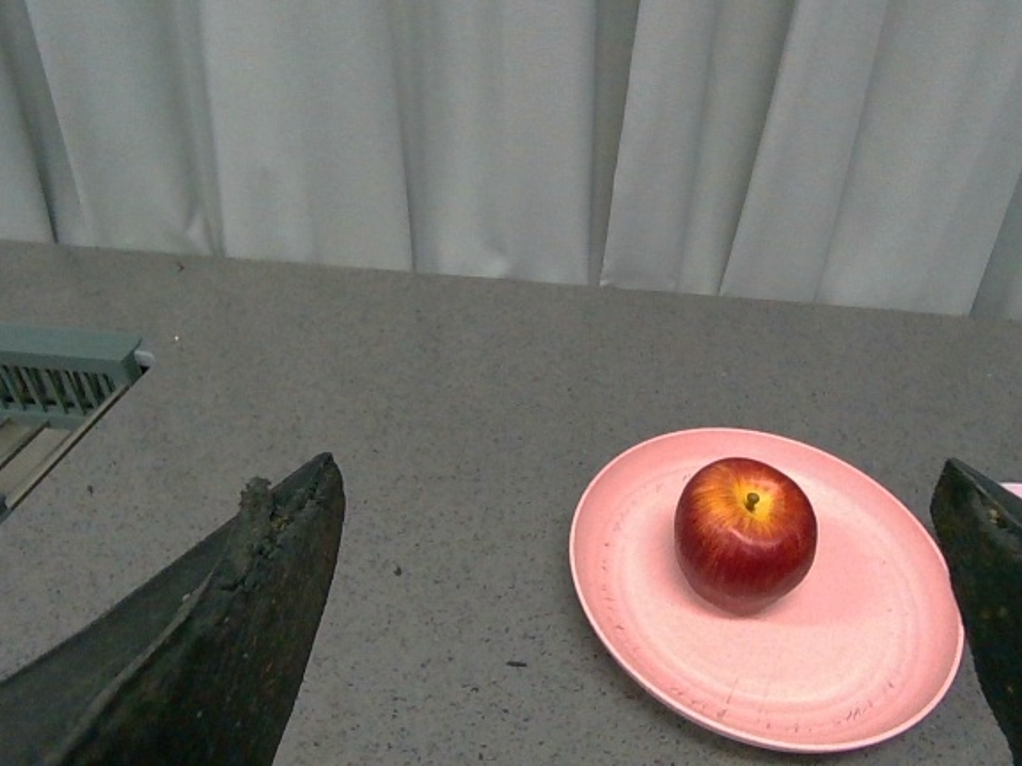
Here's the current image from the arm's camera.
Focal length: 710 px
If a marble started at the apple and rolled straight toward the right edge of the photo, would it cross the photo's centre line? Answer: no
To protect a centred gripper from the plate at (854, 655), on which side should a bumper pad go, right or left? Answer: right
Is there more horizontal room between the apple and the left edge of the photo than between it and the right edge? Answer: yes
